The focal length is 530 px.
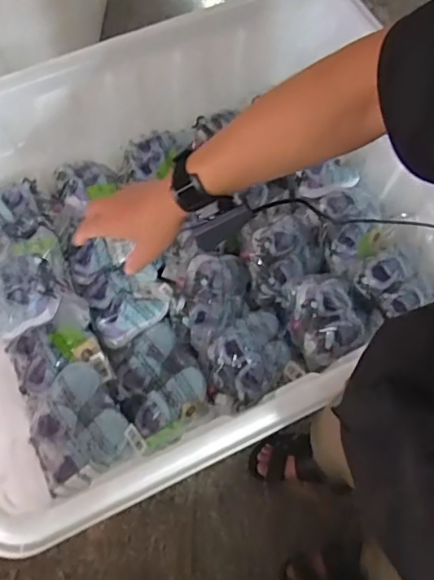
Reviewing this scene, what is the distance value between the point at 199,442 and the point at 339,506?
758 mm

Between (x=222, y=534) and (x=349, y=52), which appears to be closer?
(x=349, y=52)

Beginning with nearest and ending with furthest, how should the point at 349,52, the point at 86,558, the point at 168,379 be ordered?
the point at 349,52
the point at 168,379
the point at 86,558

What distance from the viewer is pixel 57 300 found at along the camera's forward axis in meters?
0.923

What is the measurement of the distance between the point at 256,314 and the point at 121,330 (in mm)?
269

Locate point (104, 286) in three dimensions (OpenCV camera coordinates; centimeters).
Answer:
(-22.3, -0.9, 105.0)

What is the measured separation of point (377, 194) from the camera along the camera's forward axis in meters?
1.149

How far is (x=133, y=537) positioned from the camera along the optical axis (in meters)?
1.289

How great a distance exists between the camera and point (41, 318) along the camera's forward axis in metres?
0.928

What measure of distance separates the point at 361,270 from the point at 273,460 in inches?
20.90

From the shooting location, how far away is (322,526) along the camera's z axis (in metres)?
1.361

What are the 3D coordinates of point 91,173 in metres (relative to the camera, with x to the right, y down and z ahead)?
(-0.264, -0.247, 1.095)

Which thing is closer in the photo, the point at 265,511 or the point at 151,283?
the point at 151,283

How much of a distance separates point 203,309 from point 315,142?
61.3 cm

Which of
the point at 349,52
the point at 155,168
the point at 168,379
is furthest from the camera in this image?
the point at 155,168

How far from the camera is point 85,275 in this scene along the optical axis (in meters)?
1.078

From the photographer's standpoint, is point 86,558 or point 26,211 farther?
point 86,558

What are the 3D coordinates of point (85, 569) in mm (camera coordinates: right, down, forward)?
(-297, 625, 1254)

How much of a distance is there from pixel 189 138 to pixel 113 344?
49.5 centimetres

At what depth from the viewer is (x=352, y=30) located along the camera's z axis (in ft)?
3.431

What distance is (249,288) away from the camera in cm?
115.5

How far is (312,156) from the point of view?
476 millimetres

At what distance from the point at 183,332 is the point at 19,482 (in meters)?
0.379
